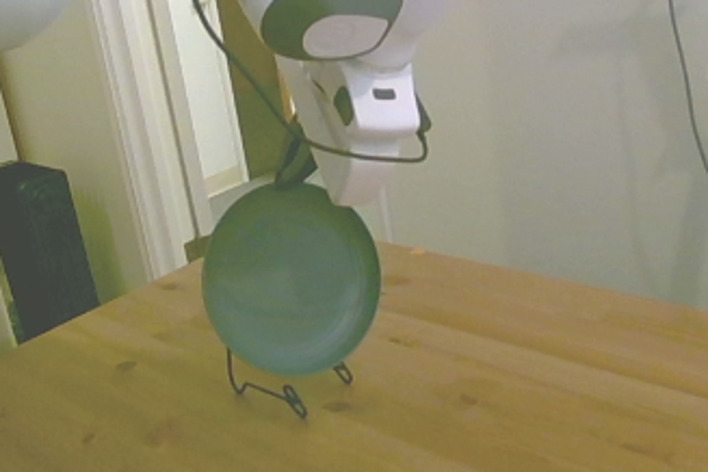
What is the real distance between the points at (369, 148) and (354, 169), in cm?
2.2
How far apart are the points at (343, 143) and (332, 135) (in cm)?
1.7
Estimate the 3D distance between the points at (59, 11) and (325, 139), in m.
0.31
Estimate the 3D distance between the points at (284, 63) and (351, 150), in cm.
16.3
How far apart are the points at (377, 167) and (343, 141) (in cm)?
4.1
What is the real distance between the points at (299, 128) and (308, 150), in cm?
2.7
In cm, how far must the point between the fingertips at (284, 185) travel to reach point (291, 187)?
1.3
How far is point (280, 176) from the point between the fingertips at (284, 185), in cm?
1.8
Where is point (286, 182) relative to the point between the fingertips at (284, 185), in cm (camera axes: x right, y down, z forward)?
0.5, -0.4, -2.2
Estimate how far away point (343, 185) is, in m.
0.73
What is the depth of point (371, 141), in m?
0.71
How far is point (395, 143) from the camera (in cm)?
72.6
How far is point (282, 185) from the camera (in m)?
0.85
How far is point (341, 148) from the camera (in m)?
0.74
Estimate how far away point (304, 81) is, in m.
0.80
